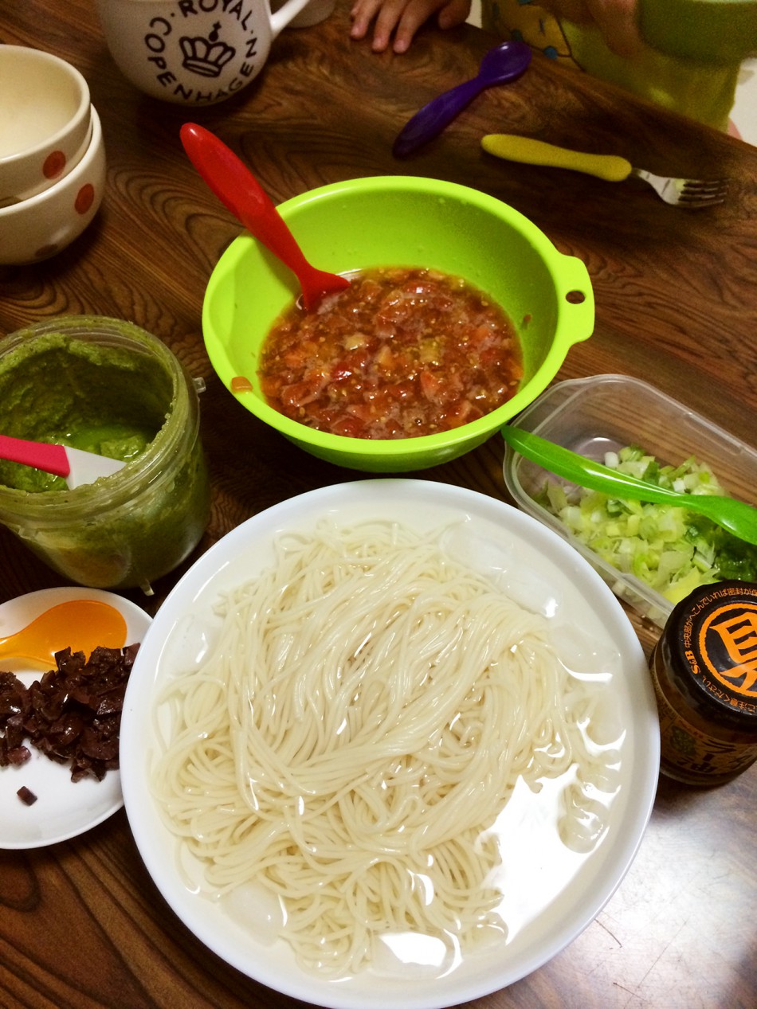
the cooked somen noodle located at column 367, row 740/the red plastic spoon located at column 256, row 210 farther from lens ... The red plastic spoon.
estimated depth of the green plastic bowl located at column 400, row 242 ... 527 mm.
physical length of the tomato sauce located at column 392, row 357 ... 134 mm.
estimated width of the green plastic bowl located at column 400, row 242 ... 199 mm.
the metal fork located at column 606, row 170 camera distance ... 571 mm.
camera-to-purple plastic spoon located at column 461, row 95 distance ... 609 mm.
the metal fork located at column 606, row 170 len ... 149 mm.
